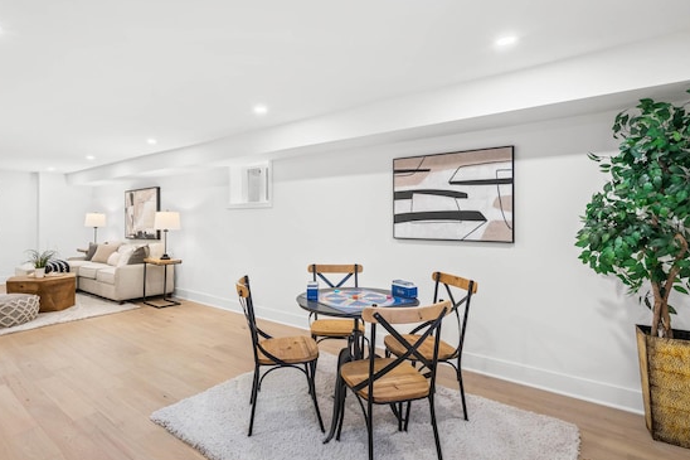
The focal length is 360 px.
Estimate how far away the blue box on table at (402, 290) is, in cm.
264.1
